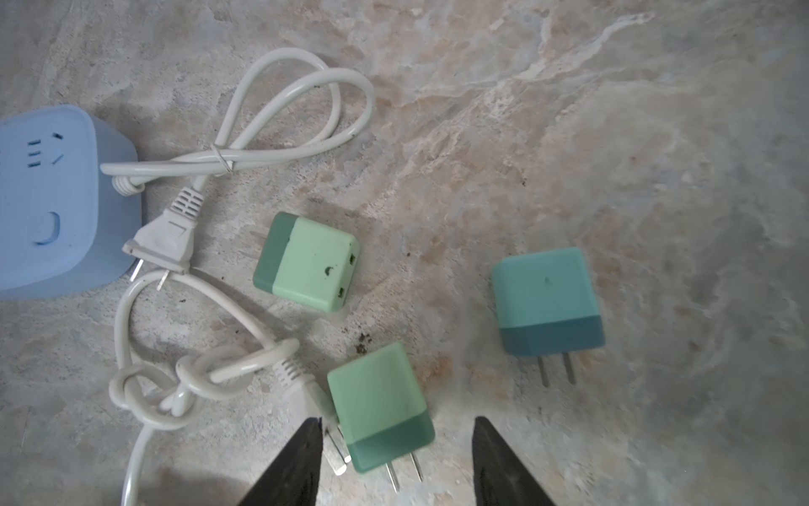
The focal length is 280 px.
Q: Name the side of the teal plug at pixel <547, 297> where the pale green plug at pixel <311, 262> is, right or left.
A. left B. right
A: A
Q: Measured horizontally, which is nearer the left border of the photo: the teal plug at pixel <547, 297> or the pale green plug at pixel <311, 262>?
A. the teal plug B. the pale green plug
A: B
